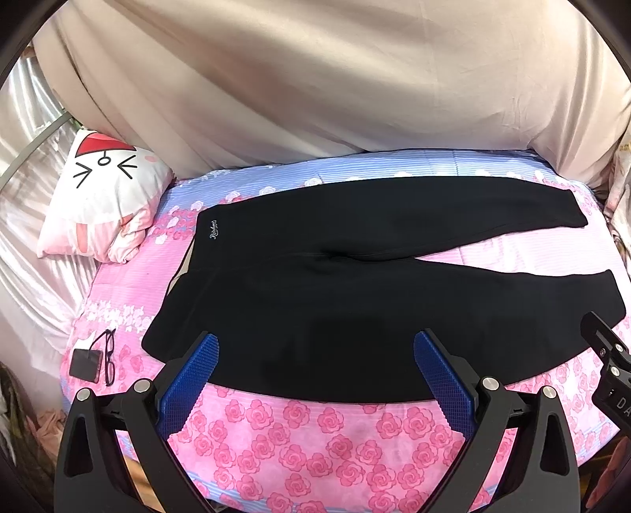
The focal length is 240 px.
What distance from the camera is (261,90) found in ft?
1.140

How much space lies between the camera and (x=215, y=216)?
469 millimetres

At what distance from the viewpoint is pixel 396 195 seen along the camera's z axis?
414 millimetres

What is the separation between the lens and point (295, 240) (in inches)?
15.30

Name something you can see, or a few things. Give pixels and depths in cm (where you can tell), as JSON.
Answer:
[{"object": "pink rose bedsheet", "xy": [316, 434], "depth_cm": 23.3}, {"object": "small dark case", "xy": [85, 365]}, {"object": "cat-face pillow", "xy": [103, 197]}, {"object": "beige cover", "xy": [316, 79], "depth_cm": 30.7}]

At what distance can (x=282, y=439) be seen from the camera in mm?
233

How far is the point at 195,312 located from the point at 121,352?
0.680 ft

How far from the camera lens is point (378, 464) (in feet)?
0.646

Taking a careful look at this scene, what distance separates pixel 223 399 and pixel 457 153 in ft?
2.131

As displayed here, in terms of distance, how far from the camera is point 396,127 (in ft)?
1.273

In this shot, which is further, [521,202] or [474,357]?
[521,202]

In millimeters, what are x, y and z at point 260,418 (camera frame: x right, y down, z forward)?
(-69, 189, 253)

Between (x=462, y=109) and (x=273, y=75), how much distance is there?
0.329 meters

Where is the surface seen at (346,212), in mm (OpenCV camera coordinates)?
(50, -88, 407)

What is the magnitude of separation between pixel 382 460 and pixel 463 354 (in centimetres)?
15.9

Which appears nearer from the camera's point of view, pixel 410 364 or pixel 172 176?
pixel 410 364

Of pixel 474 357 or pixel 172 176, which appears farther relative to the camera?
pixel 172 176

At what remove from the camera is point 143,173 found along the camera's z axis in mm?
482
